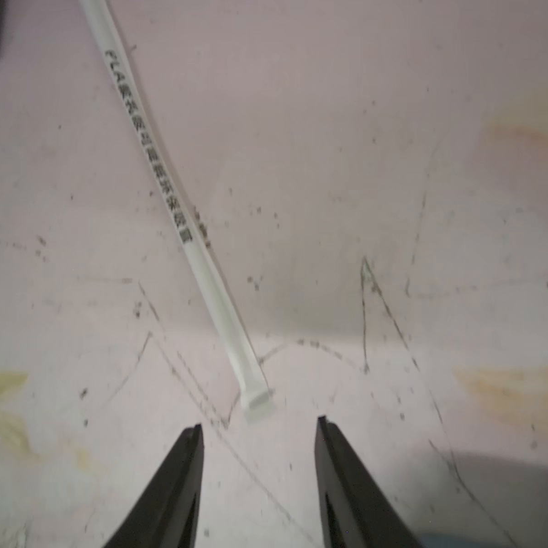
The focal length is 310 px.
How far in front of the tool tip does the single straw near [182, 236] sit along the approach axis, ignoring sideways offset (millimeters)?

For the fingertips to be even with the single straw near [182, 236], the arm must advance 76 mm.

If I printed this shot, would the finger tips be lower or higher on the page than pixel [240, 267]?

In the shot, the finger tips appear lower than pixel [240, 267].

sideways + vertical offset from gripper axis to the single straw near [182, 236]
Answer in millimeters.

In the gripper's own frame, pointing the fingers straight at the single straw near [182, 236] calls for a shift of 37 mm left and 35 mm up.

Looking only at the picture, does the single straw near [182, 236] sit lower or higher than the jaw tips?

In the picture, the single straw near [182, 236] appears higher than the jaw tips.

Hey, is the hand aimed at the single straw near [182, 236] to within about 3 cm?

nope

